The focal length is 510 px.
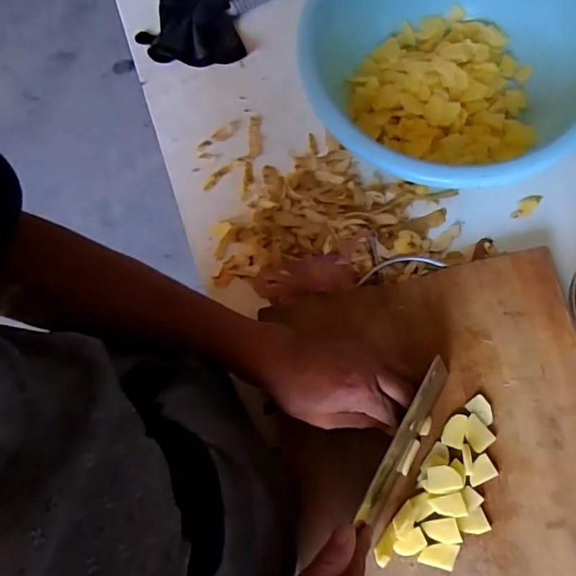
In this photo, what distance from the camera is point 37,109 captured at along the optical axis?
1.908m

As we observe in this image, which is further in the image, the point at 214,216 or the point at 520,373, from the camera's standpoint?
the point at 214,216

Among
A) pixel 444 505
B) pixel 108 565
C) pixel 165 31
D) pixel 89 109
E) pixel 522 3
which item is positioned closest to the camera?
pixel 108 565

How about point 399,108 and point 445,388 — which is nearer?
point 445,388

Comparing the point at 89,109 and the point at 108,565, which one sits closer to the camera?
the point at 108,565

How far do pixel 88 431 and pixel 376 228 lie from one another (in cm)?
38.4

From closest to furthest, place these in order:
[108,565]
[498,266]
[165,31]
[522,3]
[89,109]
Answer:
1. [108,565]
2. [498,266]
3. [522,3]
4. [165,31]
5. [89,109]

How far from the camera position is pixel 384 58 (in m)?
0.627

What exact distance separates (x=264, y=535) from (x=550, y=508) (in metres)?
0.277

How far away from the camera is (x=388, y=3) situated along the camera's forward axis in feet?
2.079

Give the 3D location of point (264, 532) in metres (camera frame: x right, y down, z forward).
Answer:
(-0.013, 0.194, 0.413)

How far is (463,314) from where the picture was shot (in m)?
0.520

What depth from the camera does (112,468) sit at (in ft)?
0.992

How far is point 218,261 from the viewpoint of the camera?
2.059 ft

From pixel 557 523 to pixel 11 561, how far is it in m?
0.443

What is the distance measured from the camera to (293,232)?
60.8cm

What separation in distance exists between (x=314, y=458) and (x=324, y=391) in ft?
0.383

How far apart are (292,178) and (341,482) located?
14.09 inches

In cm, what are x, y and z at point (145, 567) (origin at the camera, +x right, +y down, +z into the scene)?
(-7.0, 14.7, 28.9)

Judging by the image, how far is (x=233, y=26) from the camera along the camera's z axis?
72.2 centimetres

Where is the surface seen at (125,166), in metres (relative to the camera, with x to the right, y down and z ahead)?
(-0.467, -0.372, 1.732)

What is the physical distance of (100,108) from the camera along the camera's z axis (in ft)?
5.965

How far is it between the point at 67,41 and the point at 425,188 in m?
1.794
